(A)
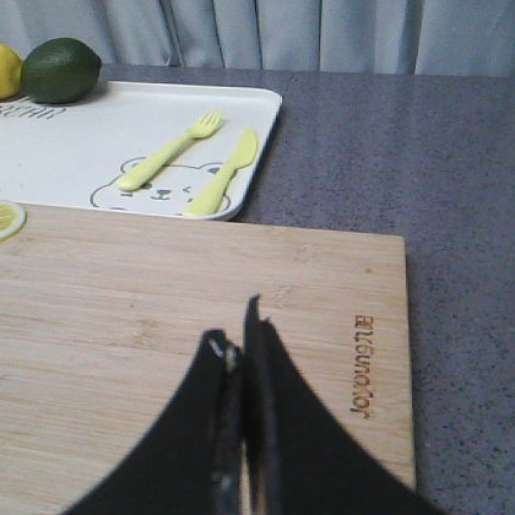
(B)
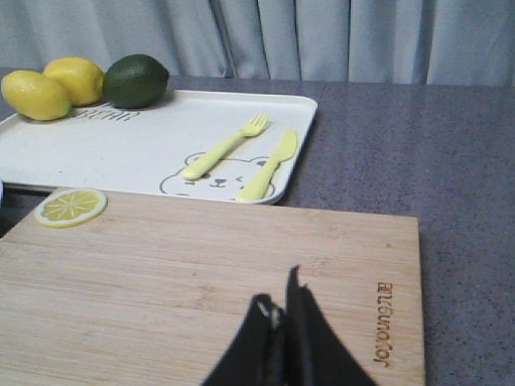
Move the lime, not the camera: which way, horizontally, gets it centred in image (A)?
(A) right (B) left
A
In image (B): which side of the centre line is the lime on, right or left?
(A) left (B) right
A
